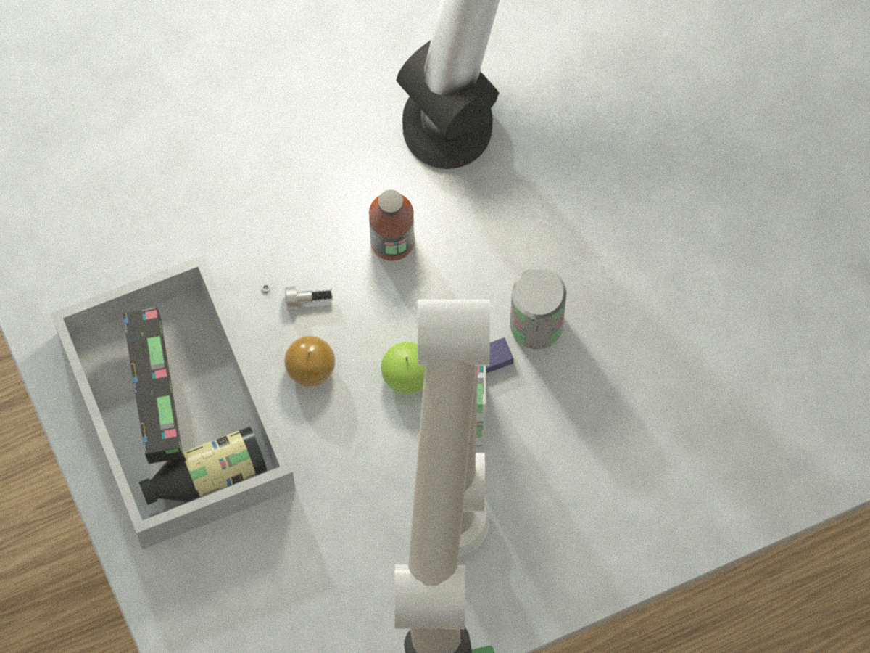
Can you tell how far the bolt @ (304, 297) is from the camera? Use feet. Round it. Tell me briefly.
I'd estimate 13 feet.
Please tell me the depth of the bottle @ (391, 226) as seen from the camera. Use feet. Round it. Tell me briefly.
Depth: 13 feet.
Say the depth of the box @ (152, 385). Use feet. Round it. Tell me briefly.
Somewhere near 12 feet.
What depth does the camera see point (398, 392) at? Use feet. Round it. Tell me briefly.
13 feet or so.
Tell me the distance between the camera and point (262, 11). Use feet. Round it. Tell me briefly.
Roughly 13 feet from the viewpoint.
Looking at this photo, what's the depth of point (526, 402)? Use feet. Round it. Tell me briefly.
13 feet.
What is the depth value of point (293, 374)? Use feet. Round it. Tell me briefly.
Depth: 13 feet.
